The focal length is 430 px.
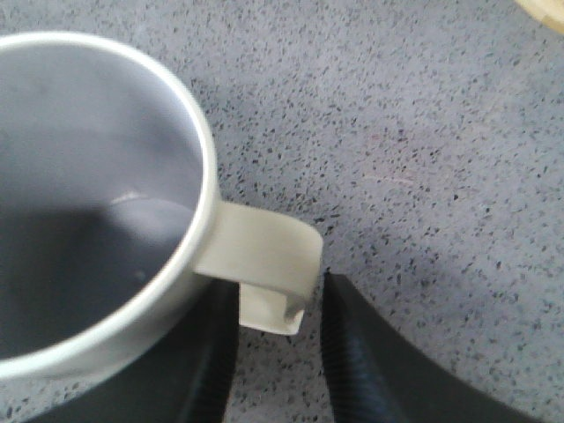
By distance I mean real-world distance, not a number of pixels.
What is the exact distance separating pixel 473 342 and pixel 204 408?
139mm

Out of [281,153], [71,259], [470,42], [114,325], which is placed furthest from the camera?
[470,42]

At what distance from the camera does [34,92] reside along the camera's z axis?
0.13 metres

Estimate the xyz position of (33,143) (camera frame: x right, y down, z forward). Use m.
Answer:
(-0.080, -0.019, 0.142)

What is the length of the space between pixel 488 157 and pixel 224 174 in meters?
0.13

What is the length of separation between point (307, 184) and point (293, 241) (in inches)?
3.86

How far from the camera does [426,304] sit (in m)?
0.18

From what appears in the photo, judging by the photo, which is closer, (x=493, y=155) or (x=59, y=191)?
(x=59, y=191)

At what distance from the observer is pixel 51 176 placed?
15.6cm

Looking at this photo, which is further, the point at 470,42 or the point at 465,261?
the point at 470,42

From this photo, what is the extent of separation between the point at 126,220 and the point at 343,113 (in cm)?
11.7

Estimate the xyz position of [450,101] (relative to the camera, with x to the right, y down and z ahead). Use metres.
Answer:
(0.088, -0.051, 0.225)

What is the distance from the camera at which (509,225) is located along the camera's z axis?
0.646 ft

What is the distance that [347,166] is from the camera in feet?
0.68

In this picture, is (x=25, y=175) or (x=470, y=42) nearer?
(x=25, y=175)

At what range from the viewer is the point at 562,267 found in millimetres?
189

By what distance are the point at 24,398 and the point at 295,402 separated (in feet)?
0.33

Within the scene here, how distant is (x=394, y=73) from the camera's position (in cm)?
23.3

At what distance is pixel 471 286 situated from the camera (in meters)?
0.18

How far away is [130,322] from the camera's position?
0.09 metres

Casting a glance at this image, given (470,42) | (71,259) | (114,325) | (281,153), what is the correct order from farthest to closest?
(470,42), (281,153), (71,259), (114,325)

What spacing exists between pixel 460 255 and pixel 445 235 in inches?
0.40

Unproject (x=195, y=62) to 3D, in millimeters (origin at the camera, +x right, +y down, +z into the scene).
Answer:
(-45, -75, 234)
